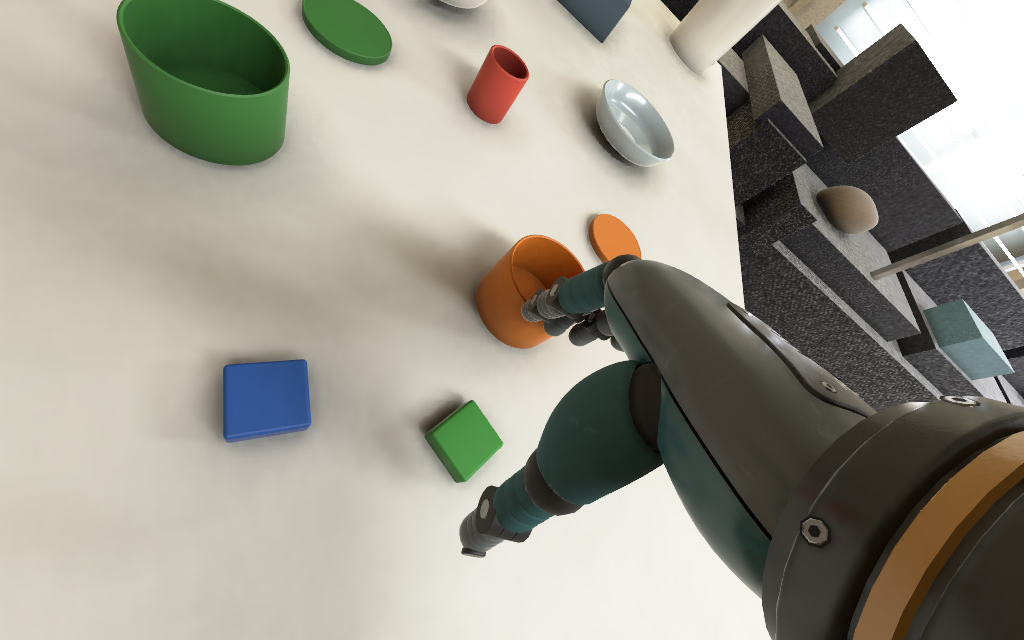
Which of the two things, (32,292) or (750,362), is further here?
(32,292)

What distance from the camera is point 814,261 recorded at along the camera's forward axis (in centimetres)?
157.5

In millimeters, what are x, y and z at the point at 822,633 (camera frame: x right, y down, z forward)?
(41, 41, 50)

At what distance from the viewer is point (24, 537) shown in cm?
13.5

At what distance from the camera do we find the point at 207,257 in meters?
0.198

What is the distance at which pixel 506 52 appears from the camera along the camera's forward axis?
343 mm

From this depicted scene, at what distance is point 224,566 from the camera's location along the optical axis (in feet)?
0.519

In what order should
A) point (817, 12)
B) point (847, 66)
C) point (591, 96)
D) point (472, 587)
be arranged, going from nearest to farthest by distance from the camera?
point (472, 587)
point (591, 96)
point (847, 66)
point (817, 12)

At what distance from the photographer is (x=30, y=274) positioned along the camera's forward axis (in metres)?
0.161

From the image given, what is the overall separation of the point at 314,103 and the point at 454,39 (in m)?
0.199

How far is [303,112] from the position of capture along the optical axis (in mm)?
263

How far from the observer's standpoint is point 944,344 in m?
1.778

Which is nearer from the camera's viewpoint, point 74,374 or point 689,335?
point 689,335

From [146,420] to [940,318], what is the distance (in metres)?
2.790

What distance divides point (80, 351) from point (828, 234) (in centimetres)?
201.3

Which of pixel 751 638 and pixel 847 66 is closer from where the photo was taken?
pixel 751 638

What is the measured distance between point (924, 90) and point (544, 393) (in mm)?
2000

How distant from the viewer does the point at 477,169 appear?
0.334 meters

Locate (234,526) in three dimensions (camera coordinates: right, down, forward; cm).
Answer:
(-12.0, 8.9, 16.4)

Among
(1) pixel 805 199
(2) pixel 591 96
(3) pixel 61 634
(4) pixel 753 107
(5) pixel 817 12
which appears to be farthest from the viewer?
(5) pixel 817 12

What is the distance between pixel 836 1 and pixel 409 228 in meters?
2.553

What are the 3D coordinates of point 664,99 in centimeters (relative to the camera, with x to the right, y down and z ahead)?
(26.1, -37.8, 65.3)

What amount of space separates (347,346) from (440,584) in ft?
0.446
